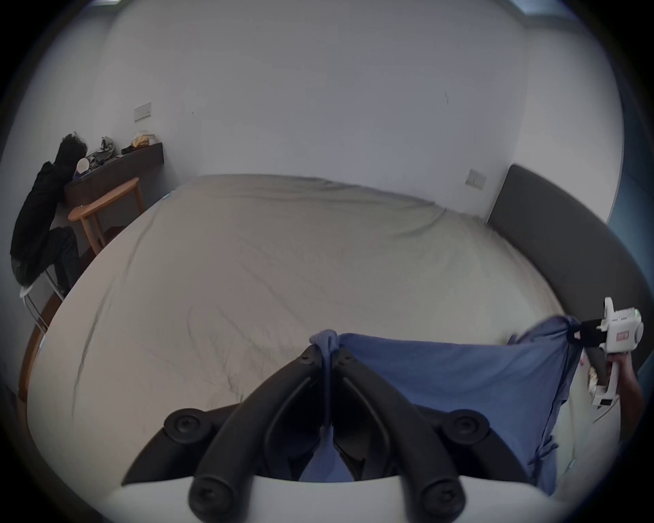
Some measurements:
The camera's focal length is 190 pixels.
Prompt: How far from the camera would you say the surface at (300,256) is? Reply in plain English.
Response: In camera coordinates, the surface at (300,256) has a depth of 475mm.

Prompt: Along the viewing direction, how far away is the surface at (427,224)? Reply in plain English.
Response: The surface at (427,224) appears at a camera distance of 769mm.

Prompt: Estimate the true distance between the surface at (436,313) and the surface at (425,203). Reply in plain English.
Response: A string stretched from the surface at (436,313) to the surface at (425,203) would measure 844mm.

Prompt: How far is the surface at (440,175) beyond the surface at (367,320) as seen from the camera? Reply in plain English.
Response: In this image, the surface at (440,175) is behind the surface at (367,320) by roughly 595mm.

